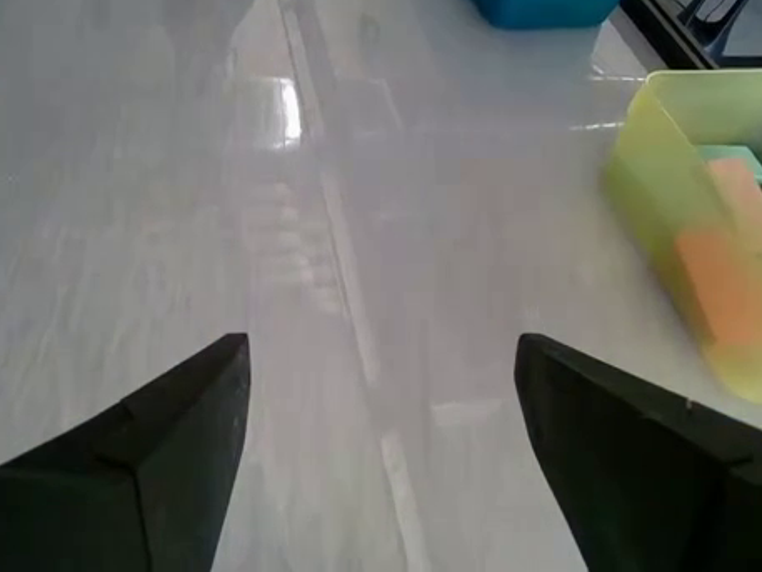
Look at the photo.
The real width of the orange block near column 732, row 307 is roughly 32mm.
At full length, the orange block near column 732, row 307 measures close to 58mm.
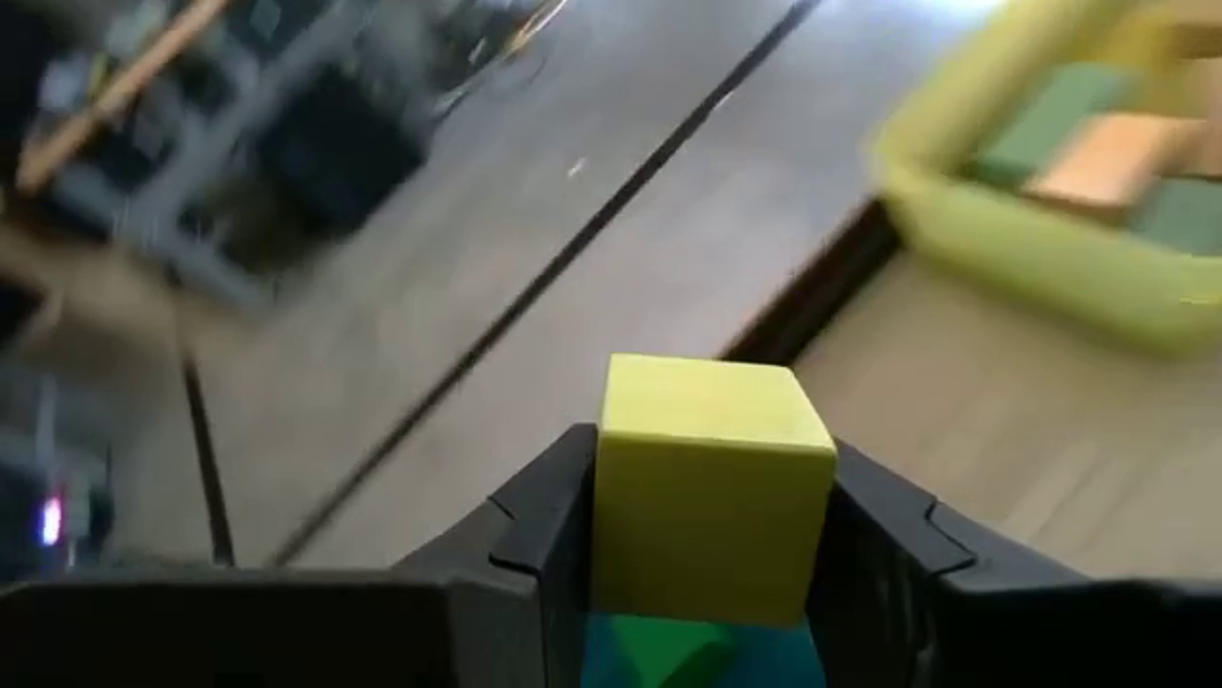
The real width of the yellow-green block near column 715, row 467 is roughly 30mm.
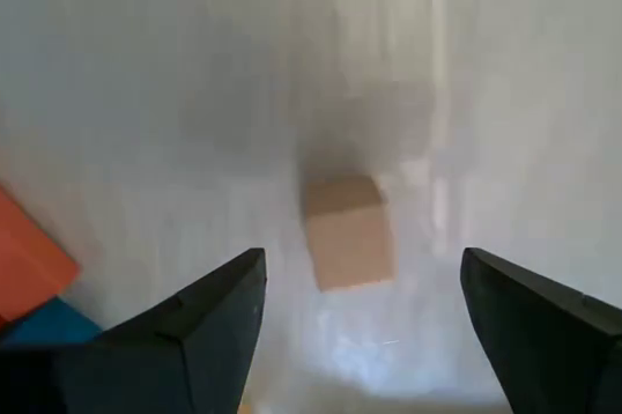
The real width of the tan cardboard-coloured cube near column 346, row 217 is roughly 28mm.
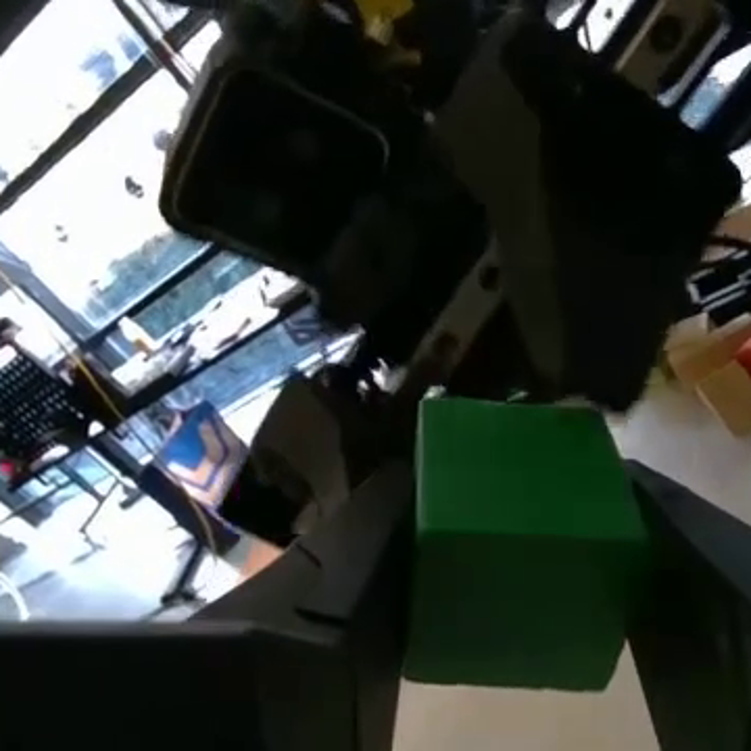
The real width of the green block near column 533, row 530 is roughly 28mm.
